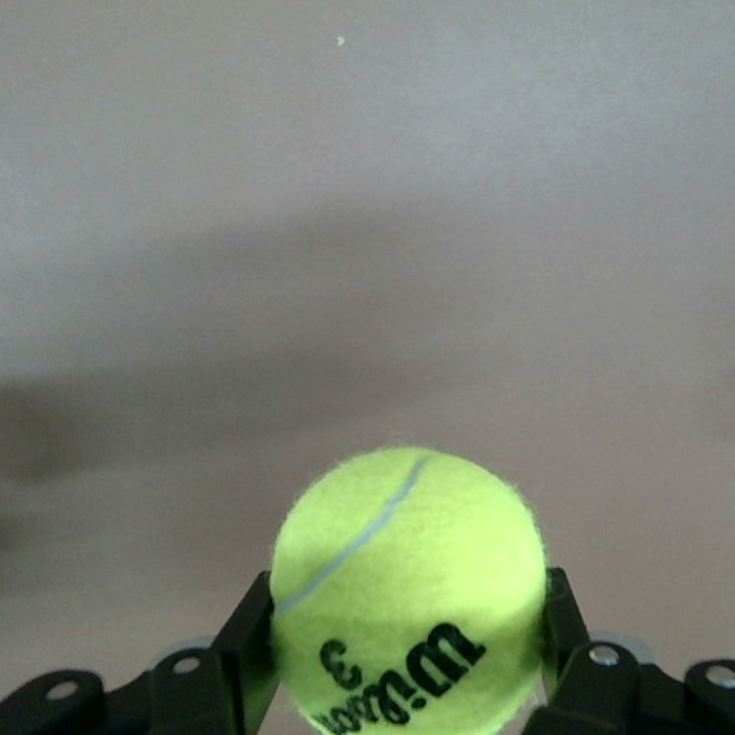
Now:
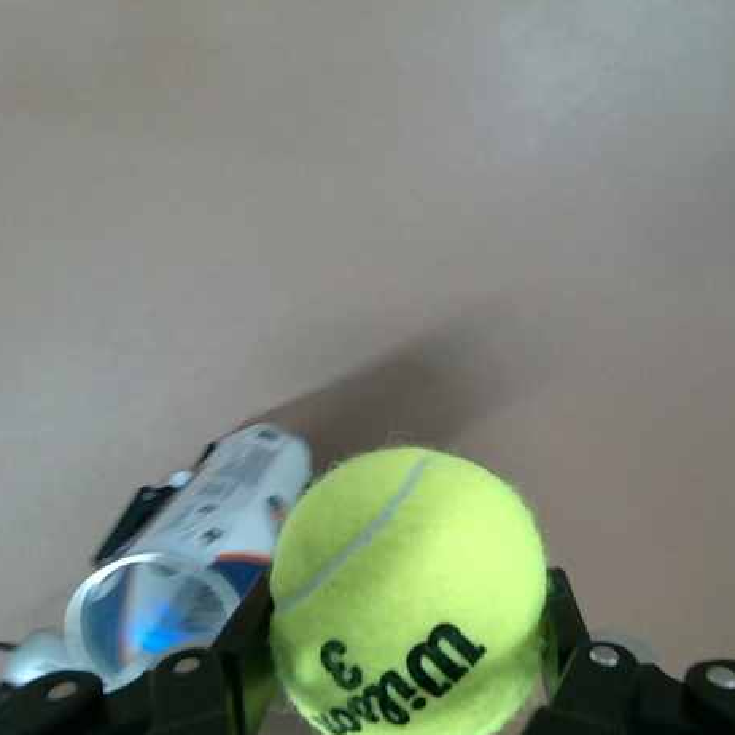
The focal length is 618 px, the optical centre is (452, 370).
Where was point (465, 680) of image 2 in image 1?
moved
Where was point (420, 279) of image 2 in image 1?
[38, 342]
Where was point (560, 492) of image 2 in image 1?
[124, 566]
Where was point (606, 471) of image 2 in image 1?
[171, 564]
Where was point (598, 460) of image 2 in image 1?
[166, 553]
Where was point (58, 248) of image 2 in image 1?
out of view
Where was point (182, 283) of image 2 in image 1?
out of view
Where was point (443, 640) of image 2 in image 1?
moved
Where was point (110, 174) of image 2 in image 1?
out of view
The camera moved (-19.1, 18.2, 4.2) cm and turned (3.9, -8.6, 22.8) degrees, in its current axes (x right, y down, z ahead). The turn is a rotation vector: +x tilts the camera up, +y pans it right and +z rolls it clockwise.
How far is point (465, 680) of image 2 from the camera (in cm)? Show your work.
Same point in image 1: it moved, so can't triangulate
Depth by eye ≈ 11.2 cm
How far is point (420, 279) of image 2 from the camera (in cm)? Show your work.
Same point in image 1: (38, 342)
Lens distortion: small
Without the rotation = (38, 342) rotated by (-3.9, 8.6, -22.8) degrees = (184, 517)
Parallax in y = 517 − 279 = 238 px
Pixels from centre = 517 − 370 = 147 px
Depth = (focal length × move down − pixels from centre × move ahead) ÷ parallax = (618 × 18.2 − 147 × 4.2) ÷ 238 = (11247.6 − 617.4) ÷ 238 = 10630.2 ÷ 238 = 44.7 cm
